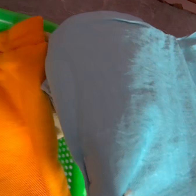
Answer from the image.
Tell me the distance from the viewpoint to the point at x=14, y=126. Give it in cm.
Its depth is about 20.9 cm.
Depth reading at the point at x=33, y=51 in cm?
The camera is 19.0 cm from the point at x=33, y=51.
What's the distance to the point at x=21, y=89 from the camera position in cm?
It's roughly 19.2 cm from the lens.
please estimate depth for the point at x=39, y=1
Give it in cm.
The camera is 30.6 cm from the point at x=39, y=1.
